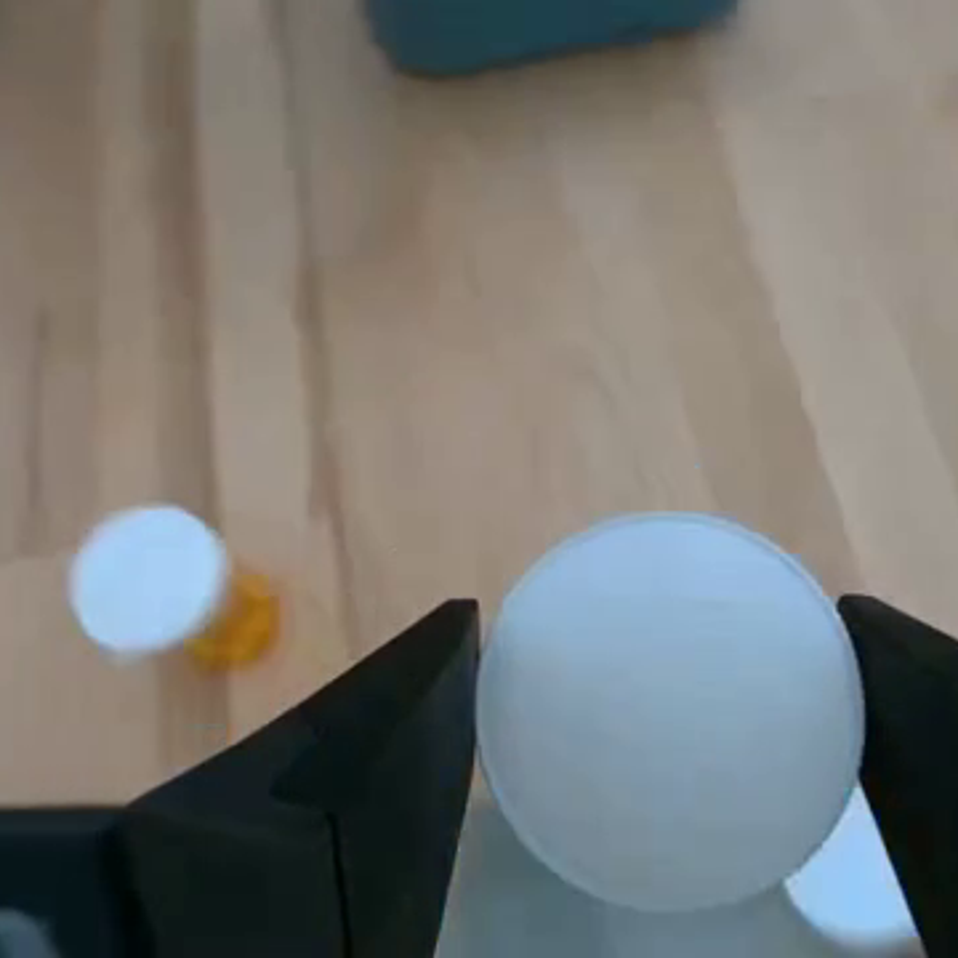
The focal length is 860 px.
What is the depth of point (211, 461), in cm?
34.1
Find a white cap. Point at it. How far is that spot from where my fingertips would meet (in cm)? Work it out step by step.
Where the fingertips would meet: pixel (653, 629), depth ≈ 10.9 cm
White cap: pixel (150, 570), depth ≈ 25.8 cm
Ahead = object depth - fingertip depth = 25.8 - 10.9 = 14.9 cm
Right of the fingertips ≈ -13.7 cm
Down from the fingertips ≈ 0.8 cm
Straight-line distance = √(ahead² + right² + down²) = √(14.9² + (-13.7)² + 0.8²) = 20.3 cm
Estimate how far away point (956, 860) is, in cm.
7.7
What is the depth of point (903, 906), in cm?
22.1
